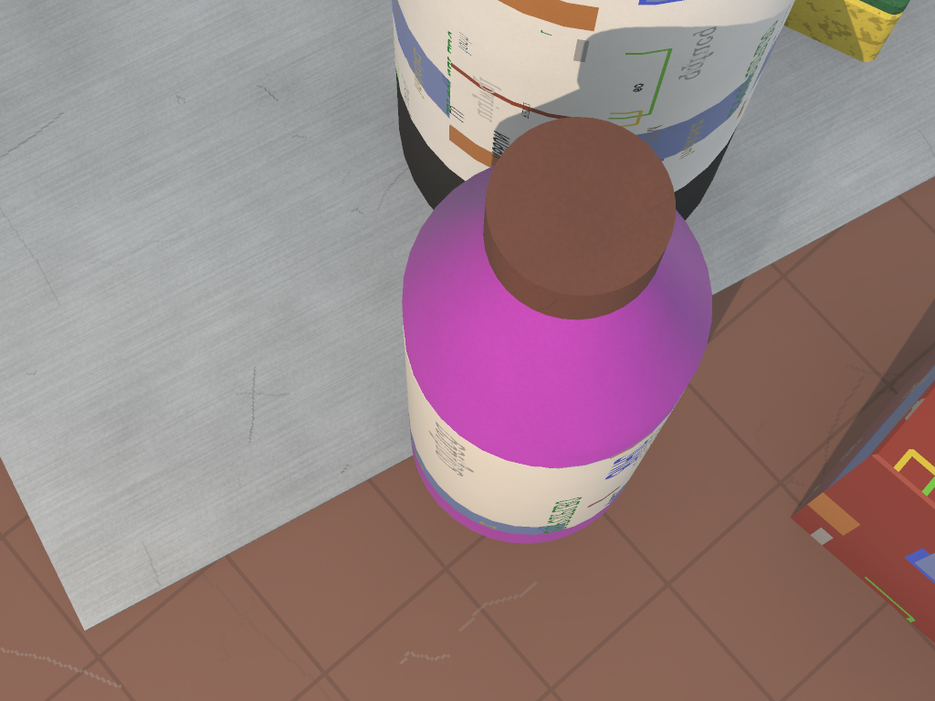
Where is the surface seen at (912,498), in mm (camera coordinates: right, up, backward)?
(92, -31, -329)

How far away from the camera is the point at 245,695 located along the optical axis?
15.26 inches

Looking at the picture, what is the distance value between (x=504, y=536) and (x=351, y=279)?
0.260ft

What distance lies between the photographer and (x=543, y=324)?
10.47 inches

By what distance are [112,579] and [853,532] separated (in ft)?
0.59

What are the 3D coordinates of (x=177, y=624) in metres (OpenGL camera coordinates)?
(-0.071, -0.068, -0.392)

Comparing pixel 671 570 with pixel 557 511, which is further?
pixel 671 570

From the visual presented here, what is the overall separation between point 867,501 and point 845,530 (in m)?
0.03

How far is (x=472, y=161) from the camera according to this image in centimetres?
36.6

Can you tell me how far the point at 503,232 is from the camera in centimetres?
24.9

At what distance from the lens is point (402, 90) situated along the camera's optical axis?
0.38m

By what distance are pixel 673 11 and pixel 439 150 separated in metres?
0.11

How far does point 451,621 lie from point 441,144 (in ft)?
0.38

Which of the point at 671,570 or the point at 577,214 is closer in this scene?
the point at 577,214

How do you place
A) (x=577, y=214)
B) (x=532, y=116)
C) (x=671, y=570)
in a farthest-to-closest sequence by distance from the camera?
1. (x=671, y=570)
2. (x=532, y=116)
3. (x=577, y=214)

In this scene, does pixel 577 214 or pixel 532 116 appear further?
pixel 532 116

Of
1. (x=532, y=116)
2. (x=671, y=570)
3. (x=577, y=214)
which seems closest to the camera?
(x=577, y=214)

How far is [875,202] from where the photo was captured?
0.42 meters

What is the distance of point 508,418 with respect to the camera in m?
0.29

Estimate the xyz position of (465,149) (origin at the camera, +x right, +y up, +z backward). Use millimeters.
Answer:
(-1, 46, -363)

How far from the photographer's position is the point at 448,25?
1.024 feet

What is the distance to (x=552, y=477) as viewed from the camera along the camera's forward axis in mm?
314

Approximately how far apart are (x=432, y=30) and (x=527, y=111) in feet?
0.08
